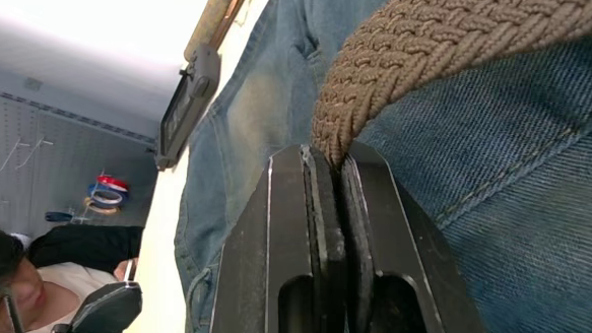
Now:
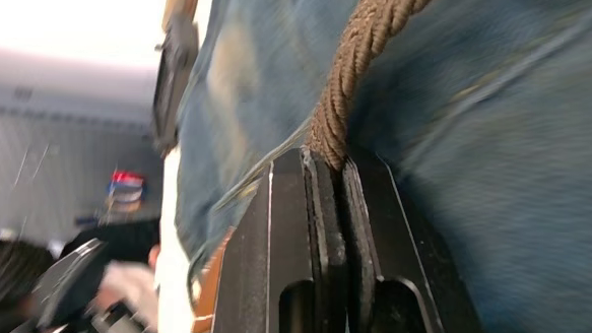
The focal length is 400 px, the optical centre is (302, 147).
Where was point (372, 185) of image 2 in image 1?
on the gripper
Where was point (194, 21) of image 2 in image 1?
[218, 53]
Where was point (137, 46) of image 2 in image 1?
[153, 61]
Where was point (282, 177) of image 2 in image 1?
on the gripper
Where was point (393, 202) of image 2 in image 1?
on the gripper
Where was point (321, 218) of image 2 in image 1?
on the gripper
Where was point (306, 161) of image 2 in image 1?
on the gripper
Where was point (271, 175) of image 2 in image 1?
on the gripper
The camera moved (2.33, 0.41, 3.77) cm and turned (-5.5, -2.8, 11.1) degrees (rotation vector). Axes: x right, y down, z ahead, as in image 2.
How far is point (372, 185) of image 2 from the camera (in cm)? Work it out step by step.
In image 1: it moves with the camera, so can't triangulate
Estimated depth ~ 7.2 cm
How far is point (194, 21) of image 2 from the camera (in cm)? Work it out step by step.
In image 1: (218, 53)
Lens distortion: small
With the camera's turn undone = (218, 53) rotated by (5.5, 2.8, -11.1) degrees = (216, 29)
Parallax in x = 216 - 194 = 22 px
Pixels from centre = 216 - 302 = -86 px
Depth = (focal length * move right - pixels from centre * move ahead) / parallax = (400 * 2.33 - (-86) * 3.77) / 22 = (932 - (-324.22)) / 22 = 1256.22 / 22 = 57.1 cm
